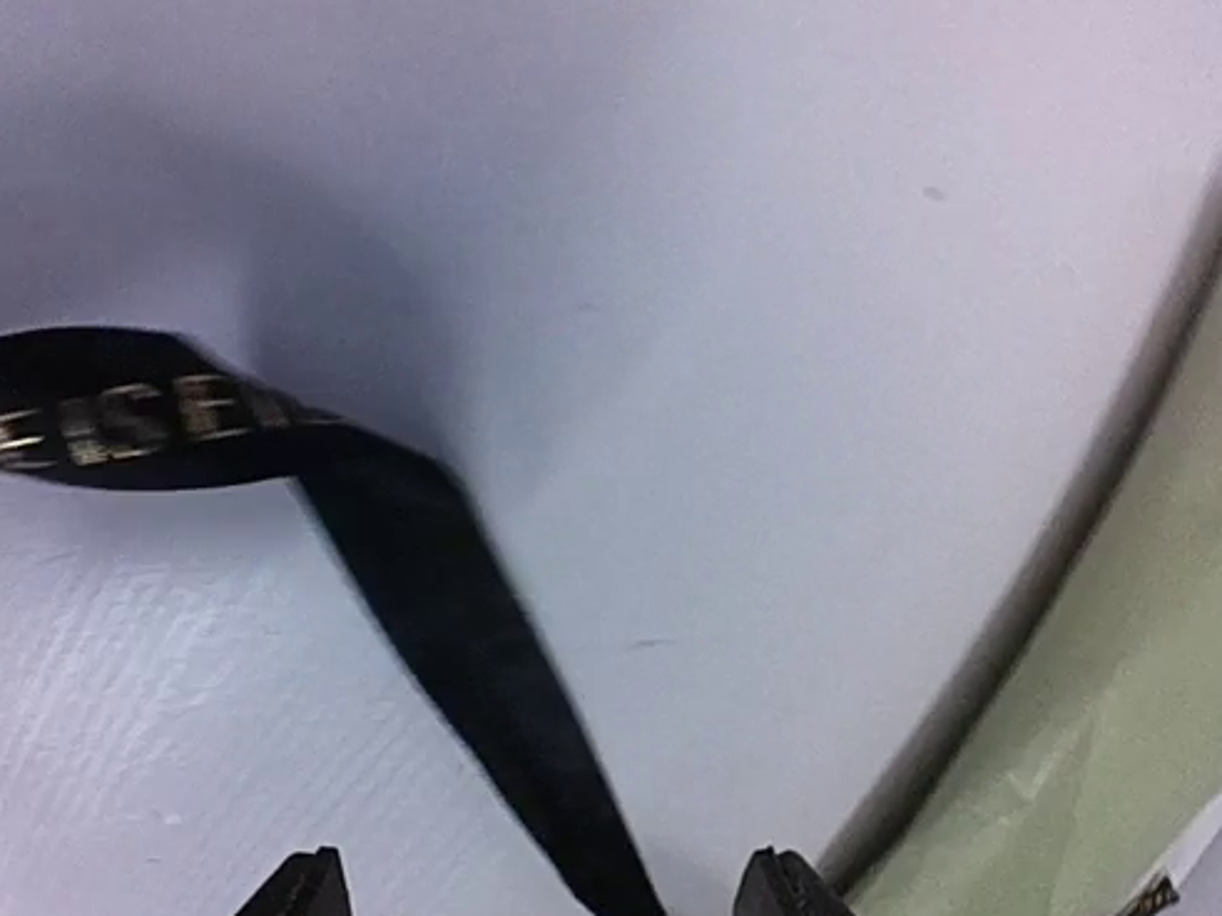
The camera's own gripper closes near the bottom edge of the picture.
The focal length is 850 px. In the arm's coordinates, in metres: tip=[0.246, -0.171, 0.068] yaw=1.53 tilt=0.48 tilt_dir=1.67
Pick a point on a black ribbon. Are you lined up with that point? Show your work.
Black ribbon: pixel (95, 406)
Going straight down, the gripper lands at: (388, 625)
Gap right in the picture: about -0.042 m
Gap up in the picture: about 0.051 m
Picture right, in the arm's axes = (cos(yaw), sin(yaw)) = (cos(1.53), sin(1.53)) = (0.041, 0.999)
Picture up, in the arm's axes = (-sin(yaw), cos(yaw)) = (-0.999, 0.041)
Move = gap right * picture right + gap up * picture up = -0.042 * (0.041, 0.999) + 0.051 * (-0.999, 0.041) = (-0.053, -0.040) m
New position = tip + move = (0.246, -0.171) + (-0.053, -0.040) = (0.193, -0.211) m
Distance to move = sqrt((-0.053)^2 + (-0.040)^2) = 0.066 m
Lined up (within 0.02 m)? 0.066 >= 0.02, so no
